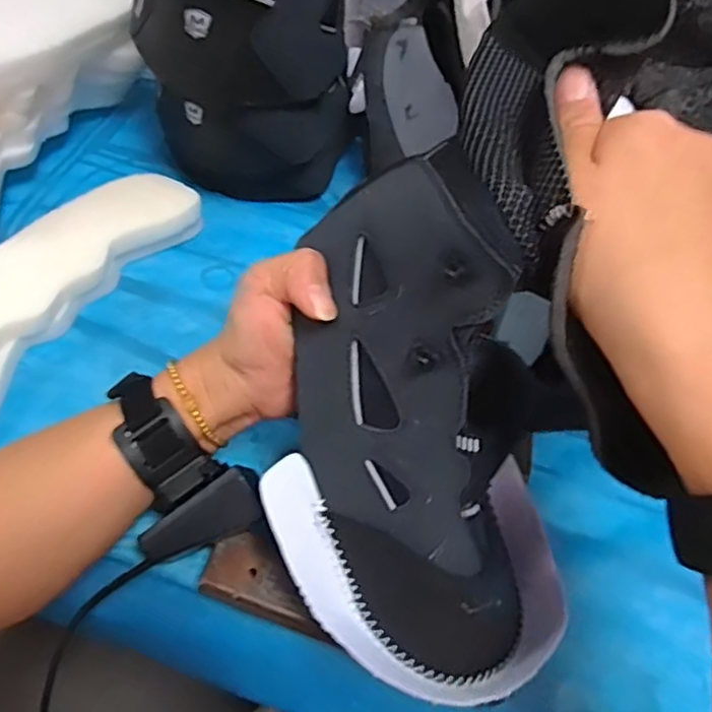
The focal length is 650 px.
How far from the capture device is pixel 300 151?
0.53m

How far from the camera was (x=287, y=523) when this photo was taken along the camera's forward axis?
321mm

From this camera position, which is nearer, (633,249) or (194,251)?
(633,249)

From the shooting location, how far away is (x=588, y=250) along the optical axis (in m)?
0.23

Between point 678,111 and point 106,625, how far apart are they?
1.356 ft

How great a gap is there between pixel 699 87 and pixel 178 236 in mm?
362

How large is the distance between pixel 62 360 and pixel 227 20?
259 mm

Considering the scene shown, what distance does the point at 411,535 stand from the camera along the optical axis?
1.010 ft

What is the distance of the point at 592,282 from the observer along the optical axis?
225 millimetres

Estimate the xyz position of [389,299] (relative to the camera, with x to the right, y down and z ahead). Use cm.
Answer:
(1.2, -2.5, 28.4)

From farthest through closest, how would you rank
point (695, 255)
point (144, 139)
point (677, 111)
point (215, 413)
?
1. point (144, 139)
2. point (215, 413)
3. point (677, 111)
4. point (695, 255)

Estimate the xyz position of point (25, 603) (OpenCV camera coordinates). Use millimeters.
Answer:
(-174, 130, 330)

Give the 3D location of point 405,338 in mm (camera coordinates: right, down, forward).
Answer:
(19, -8, 281)

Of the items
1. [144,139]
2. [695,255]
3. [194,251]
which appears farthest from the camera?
[144,139]

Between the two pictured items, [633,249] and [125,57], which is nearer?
[633,249]

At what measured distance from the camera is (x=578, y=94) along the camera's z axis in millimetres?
258

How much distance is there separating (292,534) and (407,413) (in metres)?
0.09

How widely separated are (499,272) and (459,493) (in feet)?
0.36

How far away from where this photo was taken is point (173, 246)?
518 millimetres

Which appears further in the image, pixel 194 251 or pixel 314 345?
pixel 194 251

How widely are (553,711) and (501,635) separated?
58 millimetres

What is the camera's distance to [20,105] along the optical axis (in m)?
0.46

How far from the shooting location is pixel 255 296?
0.32 metres
